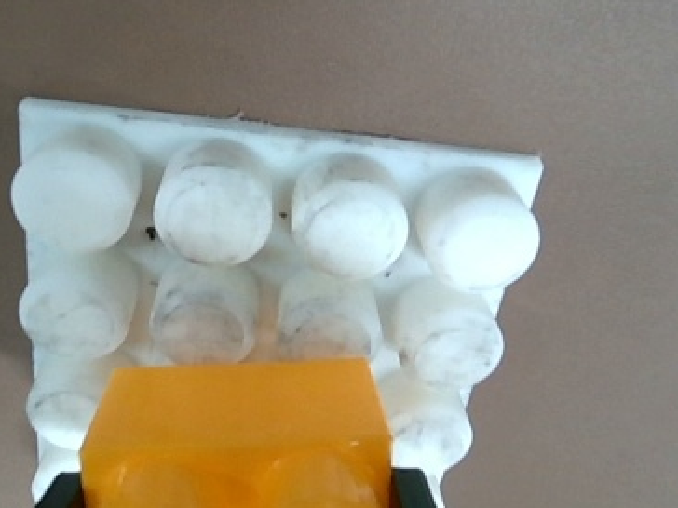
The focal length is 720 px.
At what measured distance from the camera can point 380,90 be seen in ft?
0.583

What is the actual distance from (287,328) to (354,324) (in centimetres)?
1.7

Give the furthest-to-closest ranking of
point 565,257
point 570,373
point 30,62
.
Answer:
point 570,373
point 565,257
point 30,62

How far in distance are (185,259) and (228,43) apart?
52 millimetres

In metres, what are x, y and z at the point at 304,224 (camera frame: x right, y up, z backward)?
(-0.008, 0.007, -0.169)

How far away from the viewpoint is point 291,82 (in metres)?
0.174

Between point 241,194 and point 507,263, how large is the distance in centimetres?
6.5

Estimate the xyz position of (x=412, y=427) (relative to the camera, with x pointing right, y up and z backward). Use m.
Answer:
(0.020, -0.048, -0.204)

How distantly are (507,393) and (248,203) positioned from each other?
0.115 m

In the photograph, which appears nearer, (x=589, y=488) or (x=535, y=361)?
(x=535, y=361)

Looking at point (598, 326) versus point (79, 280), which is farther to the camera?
point (598, 326)

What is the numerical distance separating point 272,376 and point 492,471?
11.2cm

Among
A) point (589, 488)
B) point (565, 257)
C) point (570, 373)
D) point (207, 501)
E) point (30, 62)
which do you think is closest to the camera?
point (207, 501)

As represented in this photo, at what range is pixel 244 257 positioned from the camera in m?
0.172

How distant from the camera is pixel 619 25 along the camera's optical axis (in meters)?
0.175

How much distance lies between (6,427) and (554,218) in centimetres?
17.7

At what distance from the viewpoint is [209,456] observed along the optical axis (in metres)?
0.147

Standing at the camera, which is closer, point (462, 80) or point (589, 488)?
point (462, 80)

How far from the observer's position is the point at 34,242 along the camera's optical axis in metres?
0.184

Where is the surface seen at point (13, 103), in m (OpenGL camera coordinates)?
(-0.079, 0.037, -0.170)

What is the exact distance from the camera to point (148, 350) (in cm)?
20.0

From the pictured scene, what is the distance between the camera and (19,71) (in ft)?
0.543

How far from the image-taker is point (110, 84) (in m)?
0.170
